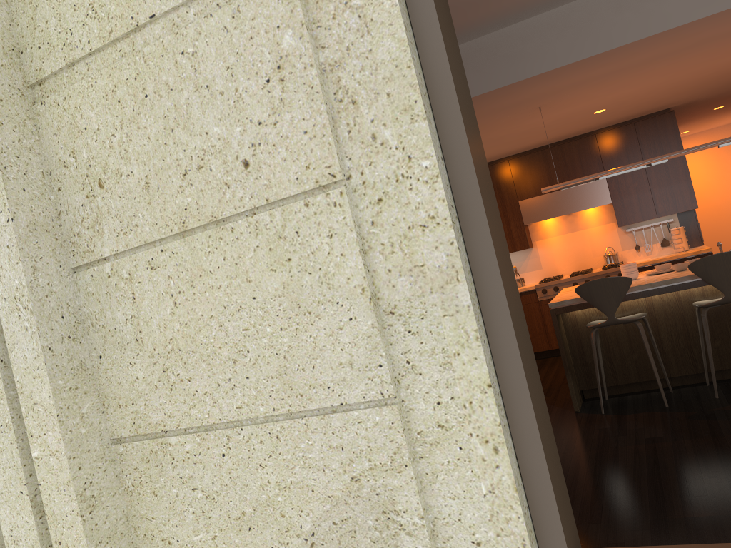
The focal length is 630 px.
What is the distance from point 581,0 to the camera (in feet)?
14.4

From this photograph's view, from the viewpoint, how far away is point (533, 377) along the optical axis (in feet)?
4.99

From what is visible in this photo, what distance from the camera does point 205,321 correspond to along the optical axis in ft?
5.67

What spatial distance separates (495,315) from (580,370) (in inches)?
169

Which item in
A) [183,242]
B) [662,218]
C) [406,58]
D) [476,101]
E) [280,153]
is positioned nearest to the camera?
[406,58]

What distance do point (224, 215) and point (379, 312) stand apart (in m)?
0.49

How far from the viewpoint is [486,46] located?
467 cm

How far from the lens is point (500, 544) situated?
4.76 feet

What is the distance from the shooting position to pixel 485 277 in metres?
1.46

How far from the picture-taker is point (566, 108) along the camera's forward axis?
236 inches

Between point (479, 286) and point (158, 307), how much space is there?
92 centimetres

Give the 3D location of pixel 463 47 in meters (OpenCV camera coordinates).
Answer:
(0.73, -1.70, 4.73)

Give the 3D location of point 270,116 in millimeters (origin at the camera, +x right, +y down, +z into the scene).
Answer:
(-236, -393, 1581)

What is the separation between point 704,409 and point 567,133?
13.0ft

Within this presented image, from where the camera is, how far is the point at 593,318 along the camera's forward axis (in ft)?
17.5

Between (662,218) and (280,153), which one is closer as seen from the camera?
(280,153)

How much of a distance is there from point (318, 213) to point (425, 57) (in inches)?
17.5

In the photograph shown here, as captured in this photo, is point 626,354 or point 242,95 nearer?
point 242,95

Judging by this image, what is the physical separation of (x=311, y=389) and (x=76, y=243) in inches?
34.9

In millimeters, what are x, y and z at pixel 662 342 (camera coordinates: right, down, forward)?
(2408, 554, 5140)

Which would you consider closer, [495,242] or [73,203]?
[495,242]

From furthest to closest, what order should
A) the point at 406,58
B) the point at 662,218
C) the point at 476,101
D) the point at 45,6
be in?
the point at 662,218 > the point at 476,101 > the point at 45,6 > the point at 406,58

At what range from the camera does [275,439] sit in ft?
5.45
